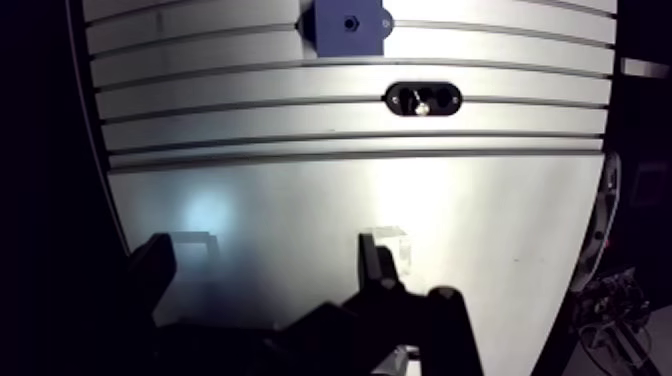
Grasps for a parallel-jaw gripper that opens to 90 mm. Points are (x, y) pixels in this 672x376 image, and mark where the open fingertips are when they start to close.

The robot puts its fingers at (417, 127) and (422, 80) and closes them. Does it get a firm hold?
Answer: Yes

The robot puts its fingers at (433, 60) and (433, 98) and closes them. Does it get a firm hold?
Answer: No

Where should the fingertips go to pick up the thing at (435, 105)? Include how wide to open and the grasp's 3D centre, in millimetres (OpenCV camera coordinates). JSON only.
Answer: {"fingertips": [[426, 120], [429, 82]], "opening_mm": 49, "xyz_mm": [123, -124, 471]}

